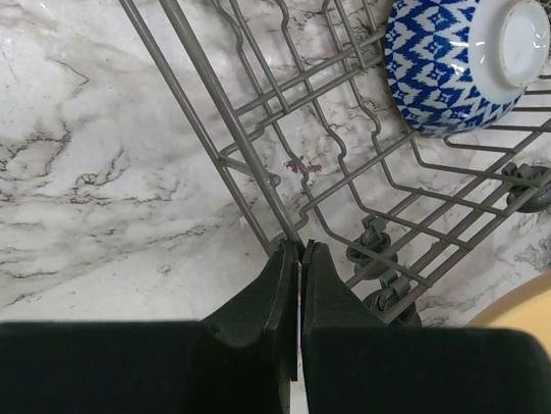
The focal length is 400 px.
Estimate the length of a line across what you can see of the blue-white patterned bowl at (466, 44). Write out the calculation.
Physical size ~ 10.1 cm
Edges: (385, 47), (548, 47)
Size in the image = 548 - 385 = 163 px
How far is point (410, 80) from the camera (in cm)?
24.3
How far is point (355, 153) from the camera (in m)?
0.274
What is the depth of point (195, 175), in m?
0.222
